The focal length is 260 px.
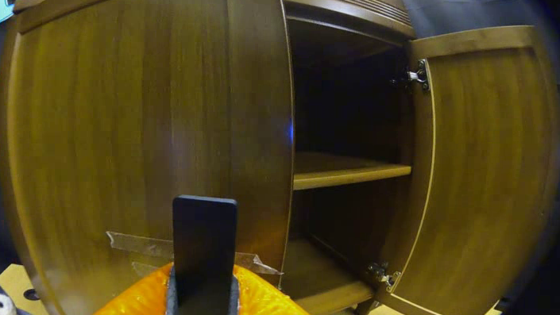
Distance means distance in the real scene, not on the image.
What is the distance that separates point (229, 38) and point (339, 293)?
48.1 cm

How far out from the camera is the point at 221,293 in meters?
0.11

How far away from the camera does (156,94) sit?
5.35 inches

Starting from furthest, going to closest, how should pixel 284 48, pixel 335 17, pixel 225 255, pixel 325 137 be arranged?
1. pixel 325 137
2. pixel 335 17
3. pixel 284 48
4. pixel 225 255

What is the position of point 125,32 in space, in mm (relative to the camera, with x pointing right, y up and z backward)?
(-95, 97, -127)

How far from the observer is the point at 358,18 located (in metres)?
0.27

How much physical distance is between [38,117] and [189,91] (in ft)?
0.44

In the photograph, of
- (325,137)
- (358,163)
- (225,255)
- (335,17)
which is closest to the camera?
(225,255)

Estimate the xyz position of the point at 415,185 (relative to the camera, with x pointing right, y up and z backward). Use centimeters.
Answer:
(20.4, -4.5, -33.4)

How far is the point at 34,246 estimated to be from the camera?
0.473 feet

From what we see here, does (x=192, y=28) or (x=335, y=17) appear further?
(x=335, y=17)

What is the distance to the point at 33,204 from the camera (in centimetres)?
13.8

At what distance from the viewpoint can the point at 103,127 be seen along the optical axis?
136 millimetres

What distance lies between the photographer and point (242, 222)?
0.14 metres

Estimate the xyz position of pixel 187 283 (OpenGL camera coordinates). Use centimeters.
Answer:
(-4.1, -7.3, -10.7)

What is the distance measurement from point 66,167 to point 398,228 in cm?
42.9

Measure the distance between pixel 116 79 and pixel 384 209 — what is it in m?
0.42

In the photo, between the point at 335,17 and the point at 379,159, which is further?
the point at 379,159

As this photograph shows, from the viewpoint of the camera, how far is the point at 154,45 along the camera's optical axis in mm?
130

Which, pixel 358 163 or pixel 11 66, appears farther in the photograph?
pixel 358 163

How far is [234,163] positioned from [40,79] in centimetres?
17.4

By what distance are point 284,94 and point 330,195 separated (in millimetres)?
447

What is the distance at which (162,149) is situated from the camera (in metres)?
0.14
